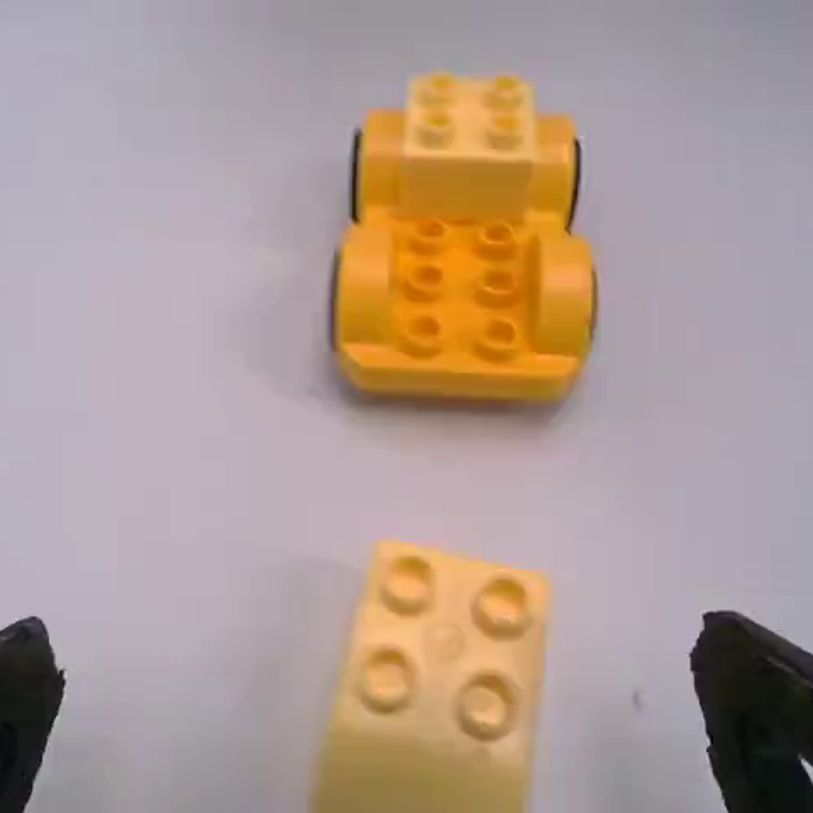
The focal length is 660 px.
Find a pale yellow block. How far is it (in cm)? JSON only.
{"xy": [432, 746], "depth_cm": 9.7}
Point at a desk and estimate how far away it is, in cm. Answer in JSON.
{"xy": [109, 409], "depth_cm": 16.3}
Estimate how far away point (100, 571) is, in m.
0.140
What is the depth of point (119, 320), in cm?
17.9
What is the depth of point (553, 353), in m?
0.146
